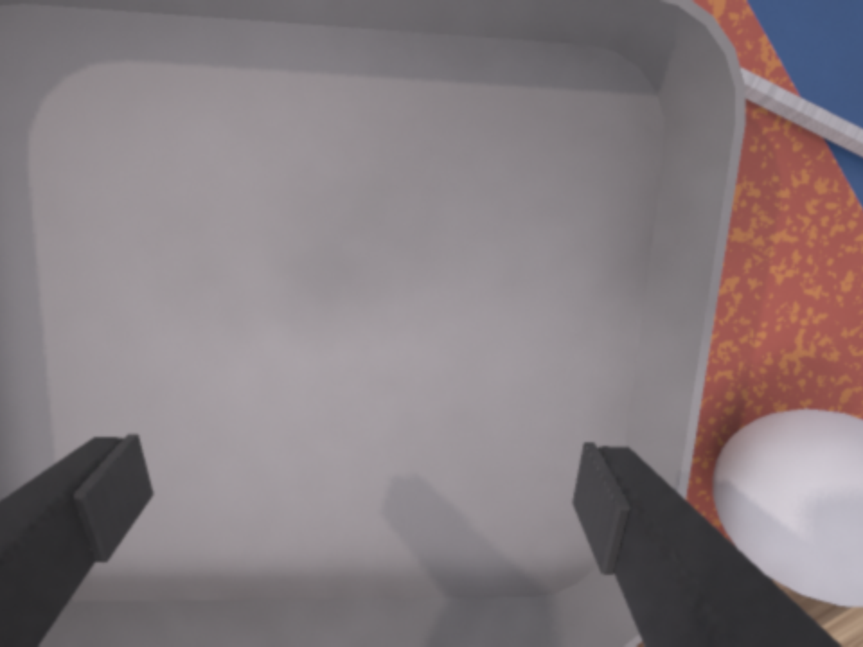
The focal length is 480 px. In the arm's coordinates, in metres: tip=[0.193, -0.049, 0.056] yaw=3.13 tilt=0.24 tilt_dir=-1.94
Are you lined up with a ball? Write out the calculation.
Ball: at (836, 507)
Spot straight below the gripper: (364, 380)
Offset right in the image ≈ 0.125 m
Offset up in the image ≈ -0.023 m
Image right, in the arm's axes = (cos(yaw), sin(yaw)) = (cos(3.13), sin(3.13)) = (-1.000, 0.012)
Image up, in the arm's axes = (-sin(yaw), cos(yaw)) = (-0.012, -1.000)
Move = offset right * image right + offset up * image up = 0.125 * (-1.000, 0.012) + (-0.023) * (-0.012, -1.000) = (-0.125, 0.025) m
Target = tip + move = (0.193, -0.049) + (-0.125, 0.025) = (0.068, -0.024) m
Length of the move = sqrt((-0.125)^2 + 0.025^2) = 0.127 m
Lined up (within 0.02 m)? 0.127 >= 0.02, so no
